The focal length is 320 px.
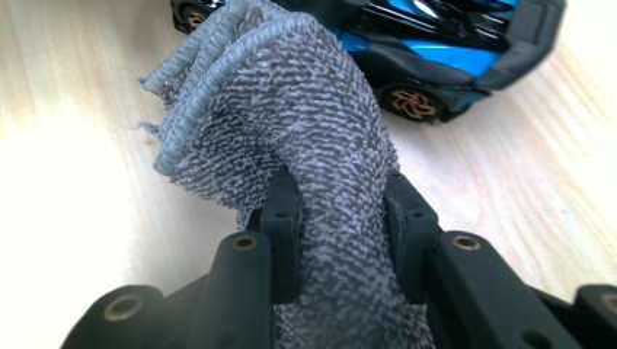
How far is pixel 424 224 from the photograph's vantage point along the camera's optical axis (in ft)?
0.217

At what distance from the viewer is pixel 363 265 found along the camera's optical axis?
0.064 m

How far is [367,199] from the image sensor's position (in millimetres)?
69

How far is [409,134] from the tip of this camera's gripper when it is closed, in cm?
4.1

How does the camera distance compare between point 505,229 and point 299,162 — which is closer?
point 299,162

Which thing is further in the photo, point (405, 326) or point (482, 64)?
point (482, 64)

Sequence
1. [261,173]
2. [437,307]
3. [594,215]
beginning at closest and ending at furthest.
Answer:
[437,307] < [261,173] < [594,215]

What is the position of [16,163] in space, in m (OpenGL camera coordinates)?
(-0.123, 0.004, -0.133)

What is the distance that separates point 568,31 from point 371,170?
0.424 feet

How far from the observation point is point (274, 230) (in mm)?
65

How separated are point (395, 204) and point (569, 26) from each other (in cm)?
13.2

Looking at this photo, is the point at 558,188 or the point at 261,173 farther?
the point at 558,188

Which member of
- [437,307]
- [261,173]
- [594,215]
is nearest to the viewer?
[437,307]

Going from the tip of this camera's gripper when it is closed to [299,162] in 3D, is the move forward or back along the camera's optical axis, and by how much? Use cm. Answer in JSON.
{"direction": "back", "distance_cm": 4.1}

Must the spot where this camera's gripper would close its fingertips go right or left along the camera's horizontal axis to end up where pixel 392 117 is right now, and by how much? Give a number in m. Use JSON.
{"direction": "right", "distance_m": 0.025}

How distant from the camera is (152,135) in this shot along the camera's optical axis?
5.20 inches

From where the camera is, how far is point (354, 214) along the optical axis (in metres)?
0.067

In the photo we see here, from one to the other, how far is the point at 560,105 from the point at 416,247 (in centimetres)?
10.7

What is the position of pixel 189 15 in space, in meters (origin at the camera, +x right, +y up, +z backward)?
(-0.049, 0.066, -0.131)

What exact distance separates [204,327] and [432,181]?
99mm

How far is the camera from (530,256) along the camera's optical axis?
11.1 centimetres

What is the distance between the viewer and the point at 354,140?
0.231ft

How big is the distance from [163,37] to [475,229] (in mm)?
155

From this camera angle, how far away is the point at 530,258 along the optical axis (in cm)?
11.1

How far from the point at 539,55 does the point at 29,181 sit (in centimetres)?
19.2

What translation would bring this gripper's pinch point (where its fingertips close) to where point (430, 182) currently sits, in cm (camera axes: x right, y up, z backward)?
(3.8, 0.3, -0.8)

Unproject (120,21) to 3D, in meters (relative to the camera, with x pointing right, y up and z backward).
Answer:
(-0.090, 0.073, -0.149)
